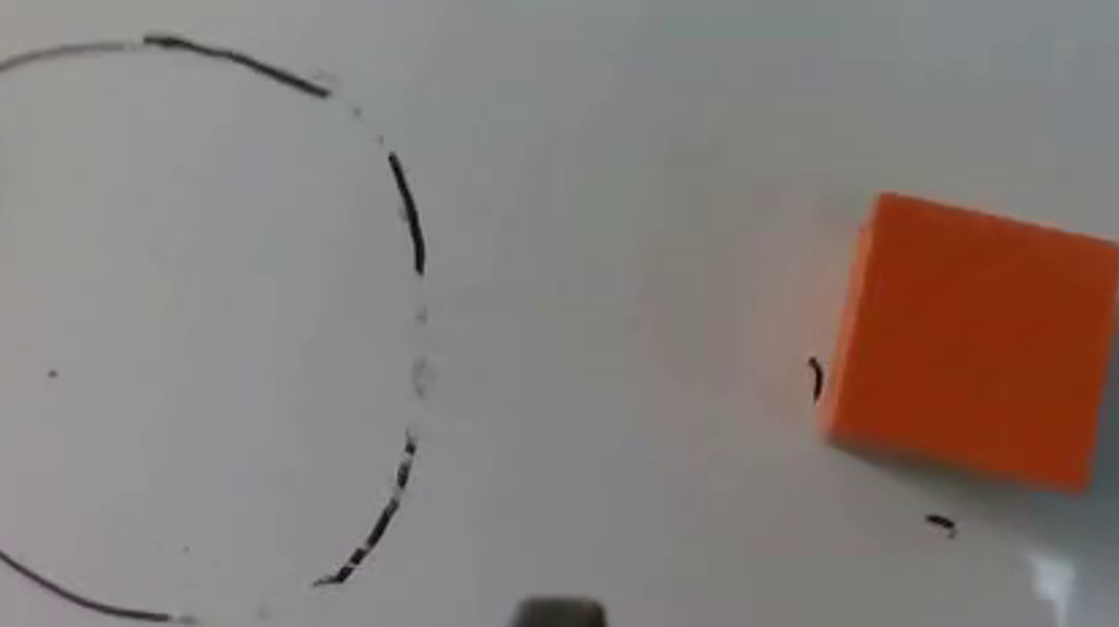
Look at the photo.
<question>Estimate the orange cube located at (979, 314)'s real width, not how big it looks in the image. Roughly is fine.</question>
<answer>48 mm or so.</answer>
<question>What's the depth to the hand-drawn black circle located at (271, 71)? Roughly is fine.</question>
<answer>About 380 mm from the camera.</answer>
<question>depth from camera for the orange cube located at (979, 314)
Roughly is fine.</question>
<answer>Its depth is about 308 mm.</answer>
